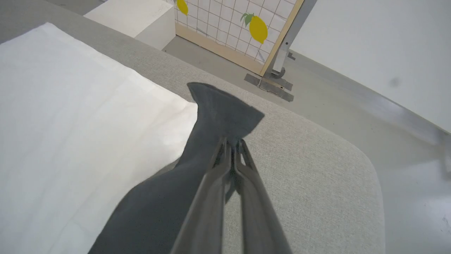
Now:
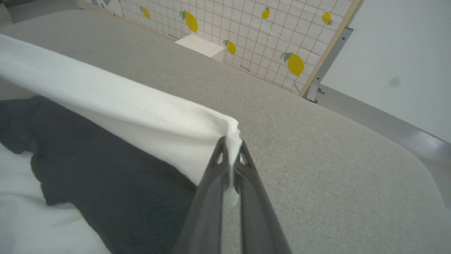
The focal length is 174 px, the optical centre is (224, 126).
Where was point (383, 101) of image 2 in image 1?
[353, 69]
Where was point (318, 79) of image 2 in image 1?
[287, 44]
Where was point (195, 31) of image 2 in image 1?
out of view
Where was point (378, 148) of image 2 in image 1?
[320, 162]
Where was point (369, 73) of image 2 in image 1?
[341, 38]
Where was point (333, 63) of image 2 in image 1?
[303, 25]
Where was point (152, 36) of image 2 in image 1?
[39, 13]
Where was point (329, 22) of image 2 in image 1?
out of view
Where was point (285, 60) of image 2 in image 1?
[246, 24]
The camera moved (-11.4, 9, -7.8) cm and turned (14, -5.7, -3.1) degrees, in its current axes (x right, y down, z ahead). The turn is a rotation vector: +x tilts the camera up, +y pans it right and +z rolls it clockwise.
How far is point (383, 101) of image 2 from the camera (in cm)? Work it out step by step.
Same point in image 1: (353, 69)
Lens distortion: too large to triangulate
Depth by eye ≈ 87.0 cm
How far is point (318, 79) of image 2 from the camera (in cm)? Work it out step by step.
Same point in image 1: (287, 44)
Lens distortion: small
Without the rotation = (287, 44) rotated by (-14, 5.7, 3.1) degrees = (305, 93)
Parallax in y = 93 - 79 = 14 px
Pixels from centre = 93 - 126 = -33 px
Depth = (focal length × move down - pixels from centre × move ahead) / parallax = (174 × 9 - (-33) × (-7.8)) / 14 = (1566 - 257.4) / 14 = 1308.6 / 14 = 93.5 cm
